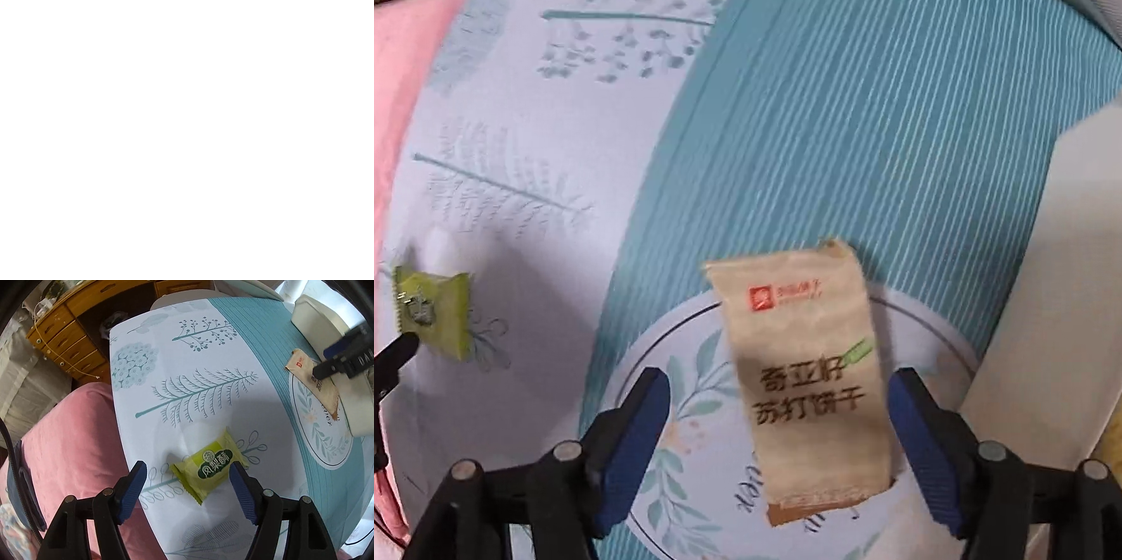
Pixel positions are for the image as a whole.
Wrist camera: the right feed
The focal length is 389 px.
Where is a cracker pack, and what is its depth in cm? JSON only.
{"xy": [809, 379], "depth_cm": 16.4}
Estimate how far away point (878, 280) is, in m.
0.179
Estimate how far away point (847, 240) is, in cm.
17.8
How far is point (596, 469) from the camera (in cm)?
7.0
